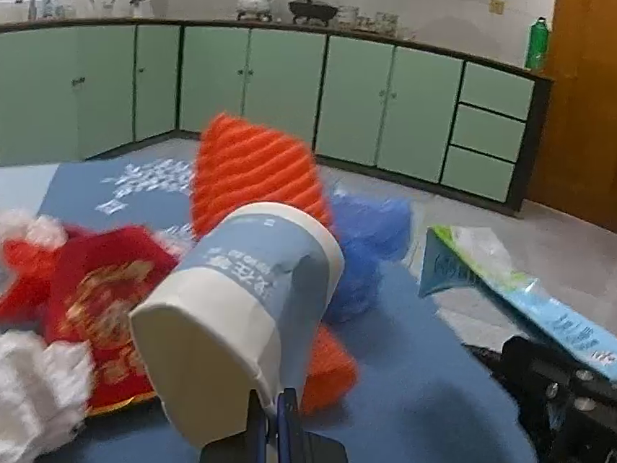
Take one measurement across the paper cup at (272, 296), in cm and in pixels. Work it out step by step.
Physical size: about 7.5 cm
Edge pixels: (161, 403), (334, 238)
Size in the image = sqrt((334 - 161)^2 + (403 - 238)^2) = 239 px
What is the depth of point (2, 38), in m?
1.317
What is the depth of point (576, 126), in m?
2.079
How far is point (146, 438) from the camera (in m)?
0.197
